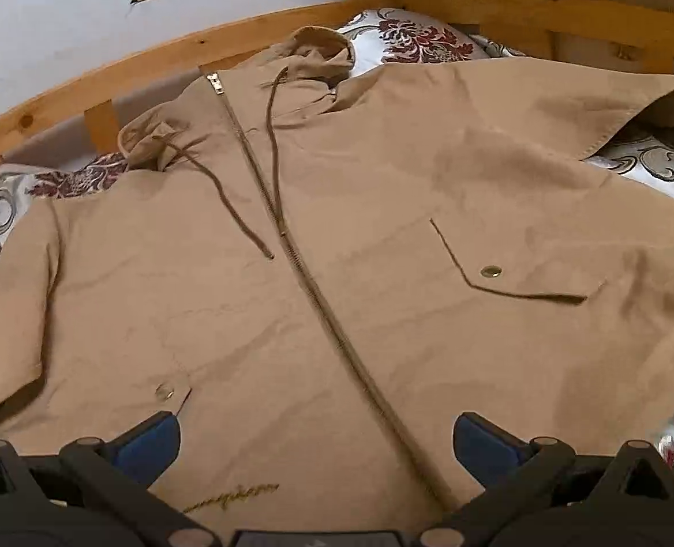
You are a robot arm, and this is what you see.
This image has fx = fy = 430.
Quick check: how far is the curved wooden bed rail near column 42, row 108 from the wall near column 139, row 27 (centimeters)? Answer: 20.9
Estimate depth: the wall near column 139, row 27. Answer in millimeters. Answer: 574
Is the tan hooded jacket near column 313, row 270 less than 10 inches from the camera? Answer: No
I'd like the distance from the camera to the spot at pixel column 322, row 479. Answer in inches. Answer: 7.9
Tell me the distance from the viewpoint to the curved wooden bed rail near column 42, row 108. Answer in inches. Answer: 19.5
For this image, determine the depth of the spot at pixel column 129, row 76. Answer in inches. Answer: 21.6
